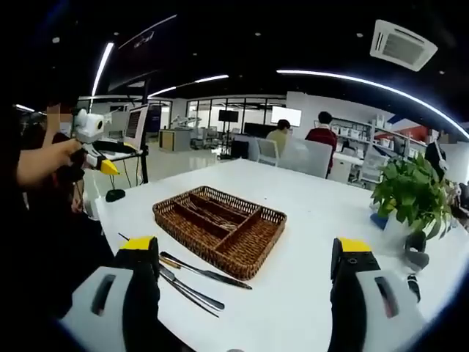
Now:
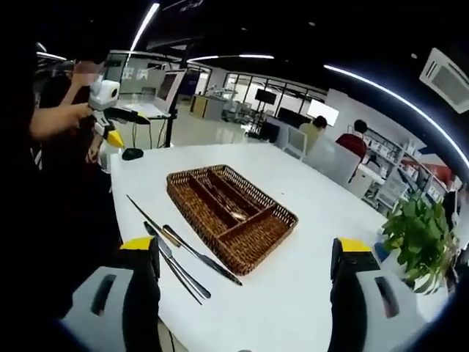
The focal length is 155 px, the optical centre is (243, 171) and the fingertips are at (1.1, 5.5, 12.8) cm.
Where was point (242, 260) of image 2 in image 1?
[243, 264]
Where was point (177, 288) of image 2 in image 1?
[189, 307]
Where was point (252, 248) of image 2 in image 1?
[250, 252]
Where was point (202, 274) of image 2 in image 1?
[210, 288]
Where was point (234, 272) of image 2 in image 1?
[240, 278]
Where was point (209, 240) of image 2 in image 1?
[207, 254]
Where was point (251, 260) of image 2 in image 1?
[252, 262]
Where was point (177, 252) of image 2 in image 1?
[179, 273]
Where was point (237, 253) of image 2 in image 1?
[237, 260]
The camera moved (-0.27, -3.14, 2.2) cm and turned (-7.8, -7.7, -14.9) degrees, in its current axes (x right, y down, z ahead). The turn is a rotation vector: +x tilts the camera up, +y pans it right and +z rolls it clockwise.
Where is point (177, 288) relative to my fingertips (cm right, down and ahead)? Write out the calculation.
Match in image 1: (189, 307)
Lens distortion: significant, but it mostly cancels in the depth
With the camera's turn undone = (189, 307) rotated by (7.8, 7.7, 14.9) degrees = (189, 256)
Disparity in y = 256 - 288 = -32 px
Pixels from centre = 256 - 171 = 85 px
Depth = (focal length * move down - pixels from centre * move ahead) / disparity = (155 * (-3.14) - 85 * 2.2) / (-32) = (-486.7 - 187) / (-32) = -673.7 / (-32) = 21.1 cm
Right of the camera: about -12.4 cm
Down from the camera: about 22.0 cm
Offset = (right, down, depth) - fingertips = (-12.4, 22.0, 21.1) - (1.1, 5.5, 12.8) = (-13.5, 16.5, 8.3) cm
Would the fingertips close on that exact spot? no
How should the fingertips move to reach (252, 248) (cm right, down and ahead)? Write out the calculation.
Match in image 1: (250, 252)
Lens distortion: too large to triangulate
Estimated depth: about 35.5 cm
Right of the camera: about 2.3 cm
Down from the camera: about 19.1 cm
Offset = (right, down, depth) - fingertips = (2.3, 19.1, 35.5) - (1.1, 5.5, 12.8) = (1.2, 13.6, 22.7) cm
Would the fingertips close on that exact spot? no
